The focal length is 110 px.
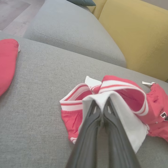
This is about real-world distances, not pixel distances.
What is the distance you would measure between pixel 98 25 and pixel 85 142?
1.12 meters

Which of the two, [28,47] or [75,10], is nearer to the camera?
[28,47]

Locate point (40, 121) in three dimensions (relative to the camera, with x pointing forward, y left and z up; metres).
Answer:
(0.180, 0.064, -0.058)

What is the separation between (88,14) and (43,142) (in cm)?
134.4

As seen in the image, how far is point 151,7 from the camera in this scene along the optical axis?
0.69 m

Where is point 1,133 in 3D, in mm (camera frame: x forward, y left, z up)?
(155, 104, -63)

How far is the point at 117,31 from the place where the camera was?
94.8cm

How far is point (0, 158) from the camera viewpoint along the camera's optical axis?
13.7cm

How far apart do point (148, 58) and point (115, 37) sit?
0.43 metres

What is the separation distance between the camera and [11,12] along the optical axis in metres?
1.42

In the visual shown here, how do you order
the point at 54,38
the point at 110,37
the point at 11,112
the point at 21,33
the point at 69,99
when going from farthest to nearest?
the point at 21,33, the point at 110,37, the point at 54,38, the point at 69,99, the point at 11,112

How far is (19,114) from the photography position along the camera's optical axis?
0.18m

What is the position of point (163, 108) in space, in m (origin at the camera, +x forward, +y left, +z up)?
(0.251, -0.193, -0.060)

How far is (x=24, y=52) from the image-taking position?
298 mm

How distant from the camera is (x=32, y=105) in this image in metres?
0.20

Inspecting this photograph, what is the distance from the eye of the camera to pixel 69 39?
0.56 metres

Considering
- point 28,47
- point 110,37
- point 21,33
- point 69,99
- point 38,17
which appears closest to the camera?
point 69,99

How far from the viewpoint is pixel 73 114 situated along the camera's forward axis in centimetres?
19.8

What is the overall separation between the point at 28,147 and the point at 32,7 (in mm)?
2252

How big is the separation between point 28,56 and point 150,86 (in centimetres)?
39.2

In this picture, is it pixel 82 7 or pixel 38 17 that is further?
pixel 82 7

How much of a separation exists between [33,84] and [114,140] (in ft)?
0.66

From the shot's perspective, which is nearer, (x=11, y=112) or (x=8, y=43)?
(x=11, y=112)
